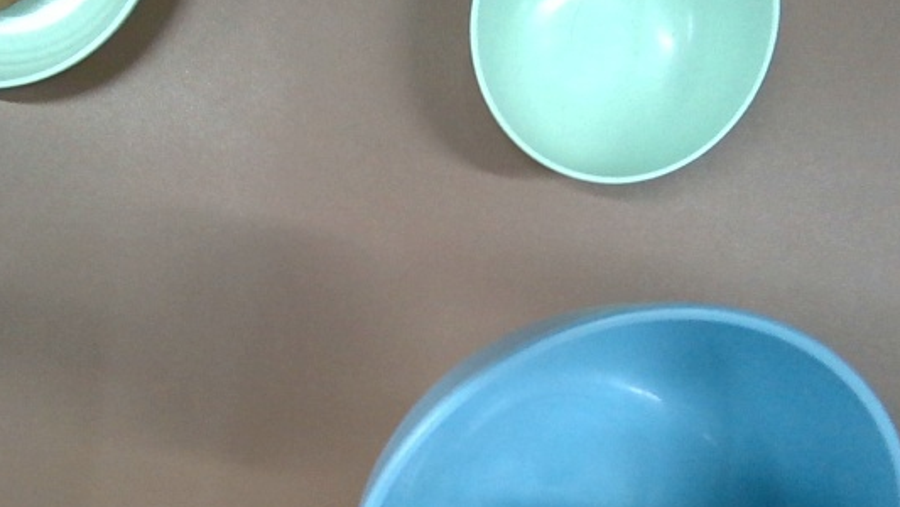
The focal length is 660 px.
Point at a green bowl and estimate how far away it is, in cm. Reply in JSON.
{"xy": [622, 49], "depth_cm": 33.3}
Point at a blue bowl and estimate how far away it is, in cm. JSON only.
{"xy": [664, 489], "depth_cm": 18.4}
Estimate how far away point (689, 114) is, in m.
0.316
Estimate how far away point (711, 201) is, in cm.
35.8
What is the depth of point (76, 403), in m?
0.388
